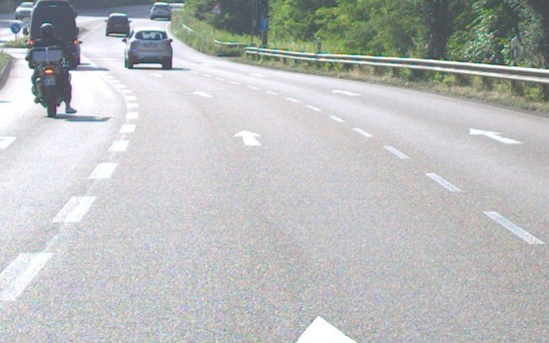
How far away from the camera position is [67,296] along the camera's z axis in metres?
14.1

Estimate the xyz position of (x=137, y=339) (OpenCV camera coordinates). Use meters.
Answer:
(-0.69, 0.85, 12.14)

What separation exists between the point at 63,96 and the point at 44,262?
94.2 ft

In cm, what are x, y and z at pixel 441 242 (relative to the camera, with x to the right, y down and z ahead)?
(123, 52, 1760)

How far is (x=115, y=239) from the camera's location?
1802 centimetres

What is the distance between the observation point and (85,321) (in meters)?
12.8

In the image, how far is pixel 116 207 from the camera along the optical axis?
2106 cm

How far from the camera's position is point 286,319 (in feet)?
42.5

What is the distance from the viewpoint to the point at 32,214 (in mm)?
20400

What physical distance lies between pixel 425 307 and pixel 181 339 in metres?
1.95

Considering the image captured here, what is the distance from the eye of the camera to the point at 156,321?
1284 centimetres

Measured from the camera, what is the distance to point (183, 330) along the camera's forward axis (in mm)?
12443

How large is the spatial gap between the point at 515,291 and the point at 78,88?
3127 cm

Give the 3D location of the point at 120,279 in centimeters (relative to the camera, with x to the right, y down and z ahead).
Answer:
(-96, 67, 1493)

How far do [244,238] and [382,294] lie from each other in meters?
3.95

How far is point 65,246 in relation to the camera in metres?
17.4

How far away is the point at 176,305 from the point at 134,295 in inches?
23.0
